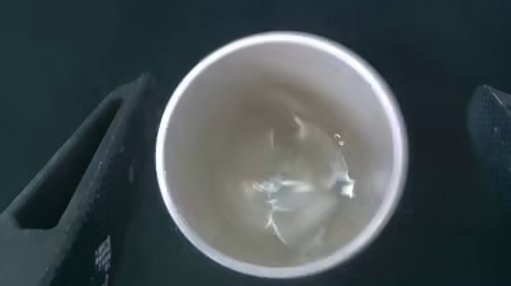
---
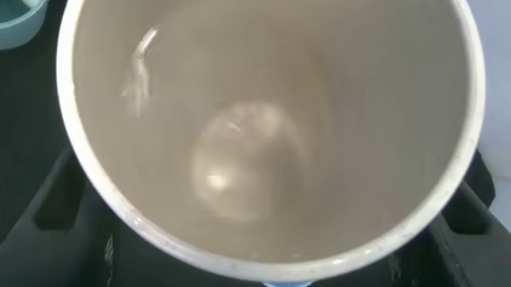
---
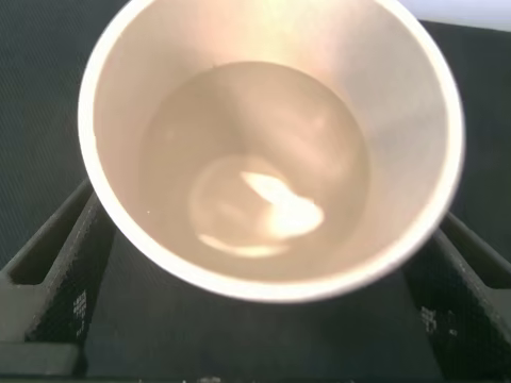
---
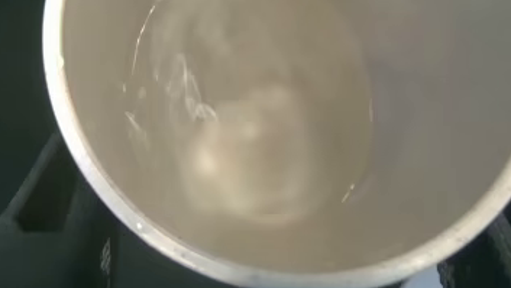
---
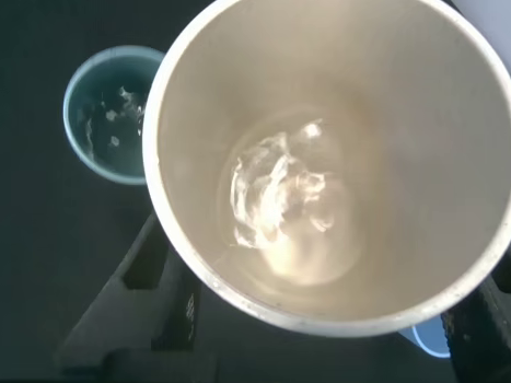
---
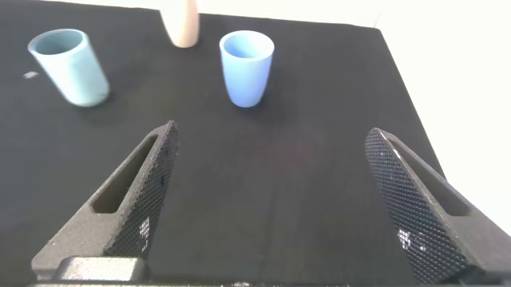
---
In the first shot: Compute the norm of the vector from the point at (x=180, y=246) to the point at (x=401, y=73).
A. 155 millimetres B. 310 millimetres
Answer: A
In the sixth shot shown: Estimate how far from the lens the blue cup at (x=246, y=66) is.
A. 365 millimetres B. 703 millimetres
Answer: A
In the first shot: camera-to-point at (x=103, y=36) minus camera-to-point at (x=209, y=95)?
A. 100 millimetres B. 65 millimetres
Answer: A
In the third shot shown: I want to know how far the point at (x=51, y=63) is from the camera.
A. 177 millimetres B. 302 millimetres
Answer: A
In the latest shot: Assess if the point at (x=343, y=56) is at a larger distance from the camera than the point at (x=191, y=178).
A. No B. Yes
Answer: B
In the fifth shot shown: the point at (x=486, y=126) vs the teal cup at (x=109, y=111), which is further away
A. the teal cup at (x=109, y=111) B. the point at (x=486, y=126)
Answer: A
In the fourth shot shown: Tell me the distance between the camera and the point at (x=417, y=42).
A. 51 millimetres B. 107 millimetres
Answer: B
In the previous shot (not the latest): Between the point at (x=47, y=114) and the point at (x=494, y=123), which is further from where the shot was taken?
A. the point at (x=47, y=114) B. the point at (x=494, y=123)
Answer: A
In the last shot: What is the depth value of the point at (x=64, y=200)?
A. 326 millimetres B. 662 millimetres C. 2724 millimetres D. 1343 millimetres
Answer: A
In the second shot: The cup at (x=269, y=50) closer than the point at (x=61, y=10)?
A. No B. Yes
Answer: B
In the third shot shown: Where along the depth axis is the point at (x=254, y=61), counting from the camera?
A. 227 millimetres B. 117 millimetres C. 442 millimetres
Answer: B
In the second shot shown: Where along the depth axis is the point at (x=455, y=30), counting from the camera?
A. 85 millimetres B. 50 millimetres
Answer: A
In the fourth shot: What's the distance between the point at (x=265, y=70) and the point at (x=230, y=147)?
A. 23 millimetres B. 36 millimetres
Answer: A
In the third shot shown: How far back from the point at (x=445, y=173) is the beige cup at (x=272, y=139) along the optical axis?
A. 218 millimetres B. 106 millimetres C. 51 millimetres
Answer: C
